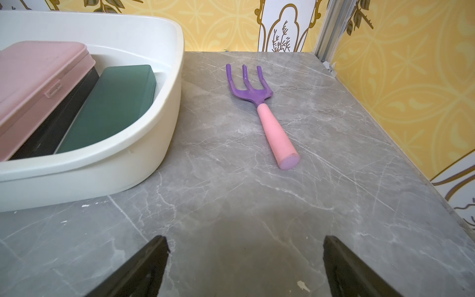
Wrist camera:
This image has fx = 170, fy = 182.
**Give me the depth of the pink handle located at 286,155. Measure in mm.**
191 mm.

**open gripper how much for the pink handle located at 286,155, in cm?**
2.3 cm.

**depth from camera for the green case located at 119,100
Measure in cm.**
21.7 cm.

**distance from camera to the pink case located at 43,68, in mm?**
197 mm.

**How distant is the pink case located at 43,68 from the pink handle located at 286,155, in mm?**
300 mm.

